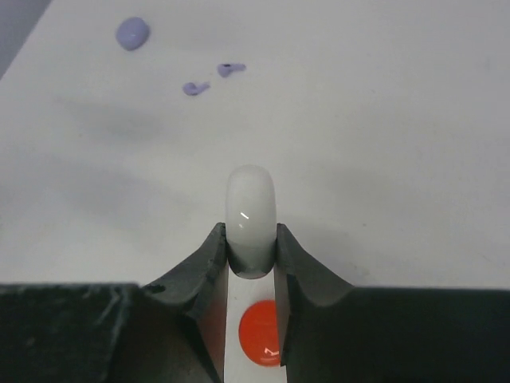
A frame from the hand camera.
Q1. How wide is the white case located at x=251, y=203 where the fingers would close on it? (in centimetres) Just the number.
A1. 2

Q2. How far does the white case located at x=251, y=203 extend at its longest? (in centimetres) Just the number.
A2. 5

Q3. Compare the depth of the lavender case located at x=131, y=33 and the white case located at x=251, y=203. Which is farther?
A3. lavender case

